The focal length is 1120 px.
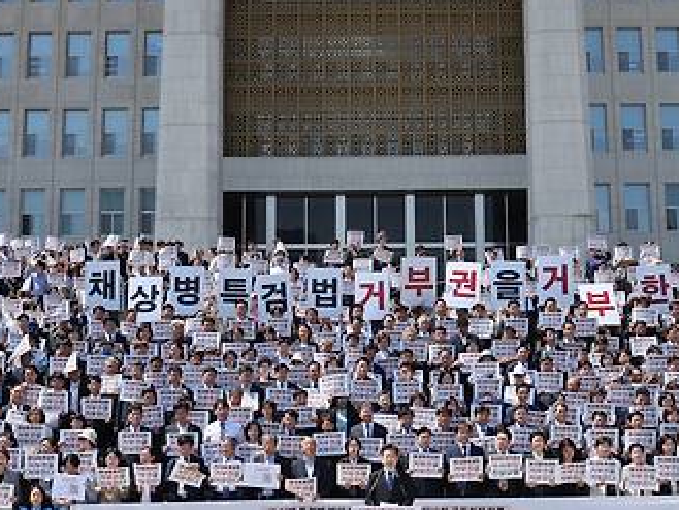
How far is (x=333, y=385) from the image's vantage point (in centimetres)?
1572

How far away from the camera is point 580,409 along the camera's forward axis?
15.5 meters

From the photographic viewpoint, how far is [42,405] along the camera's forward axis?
51.1 ft

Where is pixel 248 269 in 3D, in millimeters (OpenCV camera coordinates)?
(-1755, 281, 21851)

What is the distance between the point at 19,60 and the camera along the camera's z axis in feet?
147

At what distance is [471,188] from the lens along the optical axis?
41.5m

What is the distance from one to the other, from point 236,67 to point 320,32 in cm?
343

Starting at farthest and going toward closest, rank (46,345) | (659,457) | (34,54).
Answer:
(34,54), (46,345), (659,457)

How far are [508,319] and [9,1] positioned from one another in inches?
1276

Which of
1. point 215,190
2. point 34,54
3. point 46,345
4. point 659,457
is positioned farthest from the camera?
point 34,54

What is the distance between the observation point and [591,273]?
22.7m

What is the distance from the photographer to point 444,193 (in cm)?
4222

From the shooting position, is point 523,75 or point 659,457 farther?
point 523,75

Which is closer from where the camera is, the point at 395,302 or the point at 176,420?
the point at 176,420

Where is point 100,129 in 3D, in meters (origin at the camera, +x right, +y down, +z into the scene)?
(-9.30, -4.90, 44.18)

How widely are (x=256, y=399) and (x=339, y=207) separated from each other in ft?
88.2

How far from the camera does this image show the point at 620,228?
43.3 m

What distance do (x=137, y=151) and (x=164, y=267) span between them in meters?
22.6

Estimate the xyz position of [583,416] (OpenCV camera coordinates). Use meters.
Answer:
(3.38, 2.24, 15.46)

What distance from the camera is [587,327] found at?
19.2 m

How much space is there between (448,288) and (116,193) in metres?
24.7

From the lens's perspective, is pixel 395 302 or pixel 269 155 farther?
pixel 269 155

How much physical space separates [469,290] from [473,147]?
20811 mm
